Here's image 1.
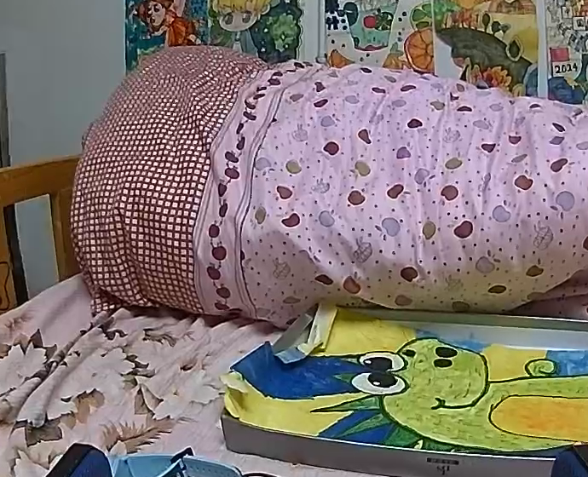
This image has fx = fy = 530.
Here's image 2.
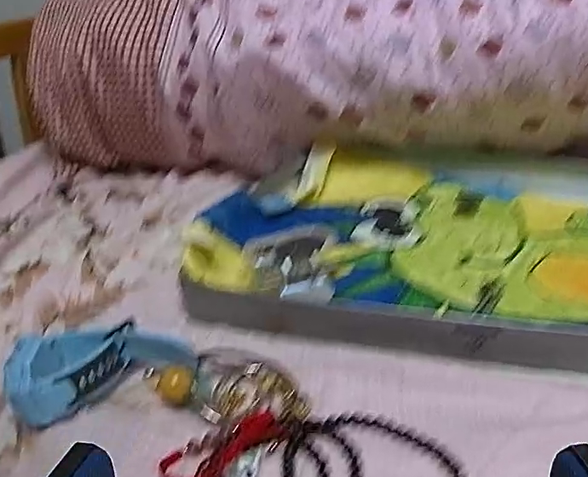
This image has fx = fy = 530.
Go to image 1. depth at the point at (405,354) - 553 millimeters
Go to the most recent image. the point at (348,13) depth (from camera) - 439 millimeters
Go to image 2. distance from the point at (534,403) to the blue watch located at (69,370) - 240 millimeters
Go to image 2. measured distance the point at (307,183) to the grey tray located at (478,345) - 261 millimeters
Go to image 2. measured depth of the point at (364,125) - 459 millimeters
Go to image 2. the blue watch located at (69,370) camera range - 250 millimeters
